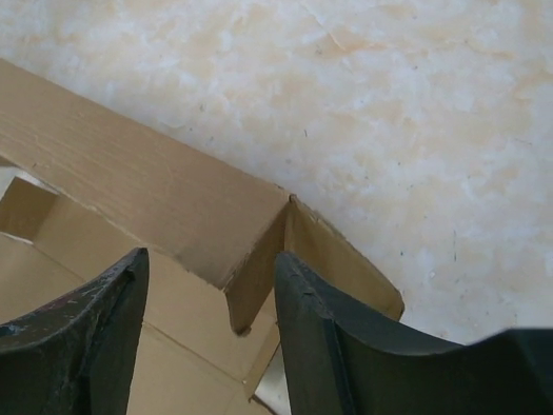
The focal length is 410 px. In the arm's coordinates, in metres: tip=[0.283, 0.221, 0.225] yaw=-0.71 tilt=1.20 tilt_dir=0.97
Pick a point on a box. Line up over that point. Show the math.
Box: at (131, 186)
Where the gripper would land: (220, 270)
Offset right in the picture ≈ -0.044 m
Offset up in the picture ≈ 0.042 m
Picture right, in the arm's axes = (cos(yaw), sin(yaw)) = (cos(-0.71), sin(-0.71)) = (0.758, -0.652)
Picture up, in the arm's axes = (-sin(yaw), cos(yaw)) = (0.652, 0.758)
Move = offset right × picture right + offset up × picture up = -0.044 × (0.758, -0.652) + 0.042 × (0.652, 0.758) = (-0.006, 0.061) m
Goal = tip + move = (0.283, 0.221) + (-0.006, 0.061) = (0.277, 0.282) m
Distance to move = √((-0.006)² + 0.061²) = 0.061 m
Lined up to begin with (within 0.02 m)? 0.061 ≥ 0.02, so no
